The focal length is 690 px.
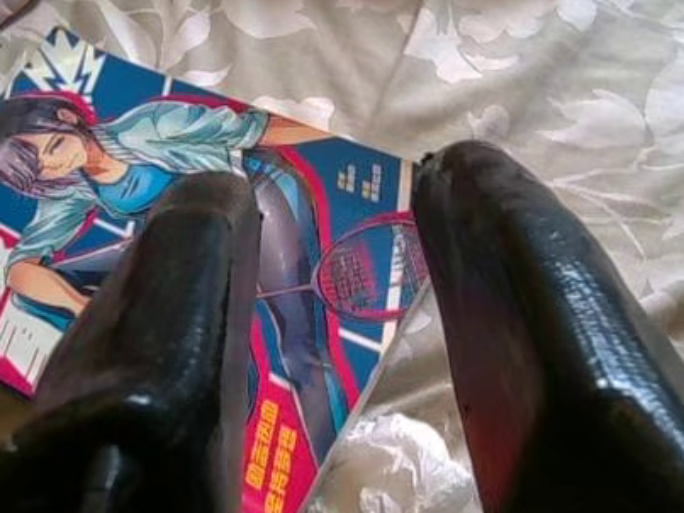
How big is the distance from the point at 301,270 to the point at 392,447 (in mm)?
75

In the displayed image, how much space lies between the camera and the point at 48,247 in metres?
0.276

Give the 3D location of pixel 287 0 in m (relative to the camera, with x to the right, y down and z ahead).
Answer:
(-0.028, -0.131, 0.358)

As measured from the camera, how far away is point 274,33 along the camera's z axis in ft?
1.138

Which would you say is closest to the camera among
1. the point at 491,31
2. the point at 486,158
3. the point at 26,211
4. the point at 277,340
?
the point at 486,158

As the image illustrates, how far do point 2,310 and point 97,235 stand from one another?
46 mm

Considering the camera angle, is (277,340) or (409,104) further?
(409,104)

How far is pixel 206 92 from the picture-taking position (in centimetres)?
31.3

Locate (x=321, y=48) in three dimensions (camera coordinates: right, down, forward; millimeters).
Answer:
(-10, -101, 340)

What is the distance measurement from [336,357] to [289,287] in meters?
0.034

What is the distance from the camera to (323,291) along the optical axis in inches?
10.16

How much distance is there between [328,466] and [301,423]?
17 mm

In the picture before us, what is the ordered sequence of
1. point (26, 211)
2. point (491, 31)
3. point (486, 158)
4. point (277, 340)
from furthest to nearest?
point (491, 31) → point (26, 211) → point (277, 340) → point (486, 158)

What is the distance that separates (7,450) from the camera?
7.0 centimetres

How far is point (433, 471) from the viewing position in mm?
229

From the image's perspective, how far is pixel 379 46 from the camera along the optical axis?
13.33 inches

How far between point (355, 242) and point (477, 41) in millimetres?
134

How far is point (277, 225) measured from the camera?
27.4cm

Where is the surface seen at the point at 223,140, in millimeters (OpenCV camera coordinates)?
(-51, -50, 299)

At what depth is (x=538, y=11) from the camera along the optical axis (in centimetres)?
34.5

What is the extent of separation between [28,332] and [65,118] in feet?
0.348

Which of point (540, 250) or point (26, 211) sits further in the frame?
point (26, 211)
